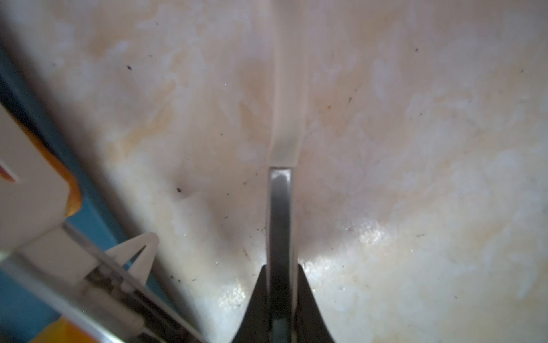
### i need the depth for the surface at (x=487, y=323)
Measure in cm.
10.9

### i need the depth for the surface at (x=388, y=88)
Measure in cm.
9.7

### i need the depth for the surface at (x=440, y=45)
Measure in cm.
9.3

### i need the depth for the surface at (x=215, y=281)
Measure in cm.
11.9

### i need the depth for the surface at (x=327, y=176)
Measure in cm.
10.6

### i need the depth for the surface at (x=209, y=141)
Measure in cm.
10.9

